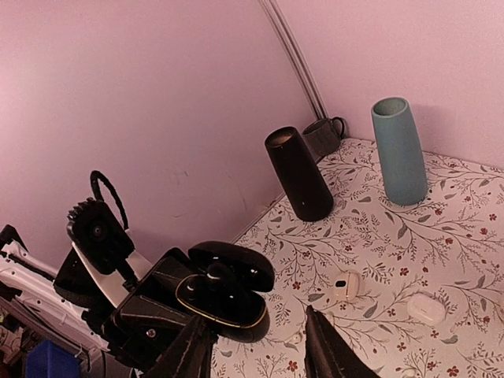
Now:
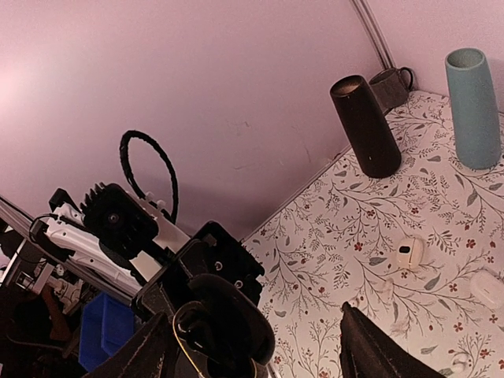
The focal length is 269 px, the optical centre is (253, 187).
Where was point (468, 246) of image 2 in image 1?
[401, 274]
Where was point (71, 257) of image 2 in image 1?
[17, 297]
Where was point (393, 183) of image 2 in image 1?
[326, 225]
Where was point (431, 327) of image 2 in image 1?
[375, 351]
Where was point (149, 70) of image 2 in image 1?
[96, 116]
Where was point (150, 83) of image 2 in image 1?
[97, 129]
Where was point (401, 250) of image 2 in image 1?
[337, 285]
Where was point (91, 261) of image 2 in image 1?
[38, 302]
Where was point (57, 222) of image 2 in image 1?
[6, 260]
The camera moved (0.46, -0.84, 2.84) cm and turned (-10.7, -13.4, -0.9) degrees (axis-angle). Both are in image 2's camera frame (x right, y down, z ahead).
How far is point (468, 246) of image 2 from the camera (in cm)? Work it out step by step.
In image 1: (401, 274)
Lens distortion: too large to triangulate
Depth ≈ 32.5 cm
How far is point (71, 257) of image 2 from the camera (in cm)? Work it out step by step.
In image 1: (17, 297)
Lens distortion: too large to triangulate
Depth ≈ 38.6 cm
